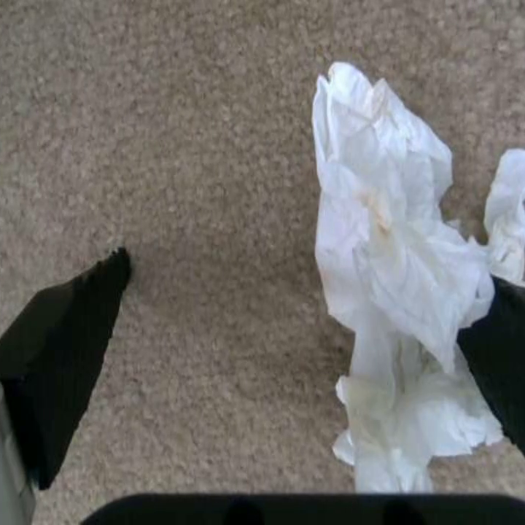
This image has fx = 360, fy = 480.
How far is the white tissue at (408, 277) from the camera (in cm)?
11.6
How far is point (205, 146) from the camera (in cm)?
11.9
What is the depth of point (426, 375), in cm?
10.7
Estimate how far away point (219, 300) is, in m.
0.121
